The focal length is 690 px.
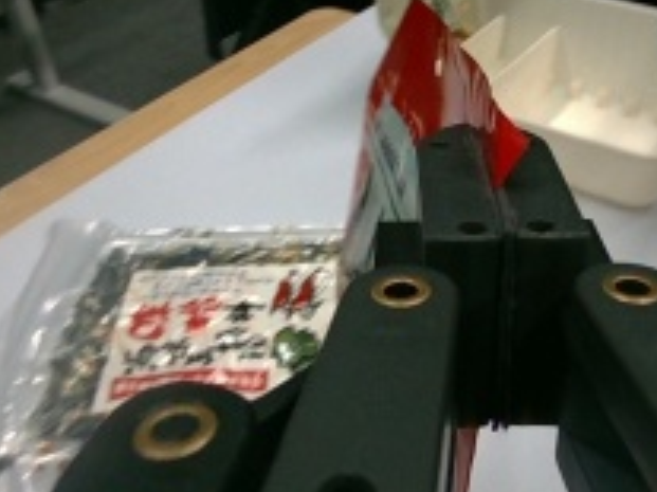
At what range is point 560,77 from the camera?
55.9 cm

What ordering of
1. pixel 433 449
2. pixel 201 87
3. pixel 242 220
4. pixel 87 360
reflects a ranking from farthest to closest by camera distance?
pixel 201 87 → pixel 242 220 → pixel 87 360 → pixel 433 449

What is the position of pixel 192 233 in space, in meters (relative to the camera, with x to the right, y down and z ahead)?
(-0.085, -0.009, 0.456)

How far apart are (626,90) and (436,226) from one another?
1.698 ft

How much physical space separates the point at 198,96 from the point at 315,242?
26.2 centimetres

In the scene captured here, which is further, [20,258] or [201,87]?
[201,87]

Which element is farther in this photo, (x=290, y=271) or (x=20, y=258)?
(x=20, y=258)

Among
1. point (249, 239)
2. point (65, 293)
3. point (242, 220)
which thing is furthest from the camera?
point (242, 220)

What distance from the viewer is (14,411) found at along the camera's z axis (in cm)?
36.3

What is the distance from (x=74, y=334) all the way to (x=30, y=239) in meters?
0.12

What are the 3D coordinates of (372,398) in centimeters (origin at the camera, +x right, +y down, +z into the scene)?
(0.4, 1.3, 6.2)

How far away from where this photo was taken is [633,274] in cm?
7.6

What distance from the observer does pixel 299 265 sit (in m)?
0.42

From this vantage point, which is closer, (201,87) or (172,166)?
(172,166)

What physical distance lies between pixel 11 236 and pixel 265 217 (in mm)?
165

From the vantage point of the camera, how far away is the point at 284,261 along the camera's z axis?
42.8cm

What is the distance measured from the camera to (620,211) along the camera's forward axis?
1.508 feet

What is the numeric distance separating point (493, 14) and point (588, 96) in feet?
0.35

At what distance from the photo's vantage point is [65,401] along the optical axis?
36.3 centimetres

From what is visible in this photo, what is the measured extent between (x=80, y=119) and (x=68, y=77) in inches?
9.76

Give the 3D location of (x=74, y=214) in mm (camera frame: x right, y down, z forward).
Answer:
(-171, -23, 500)

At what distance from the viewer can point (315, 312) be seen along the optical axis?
15.44 inches

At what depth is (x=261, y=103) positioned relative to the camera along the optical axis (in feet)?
1.97
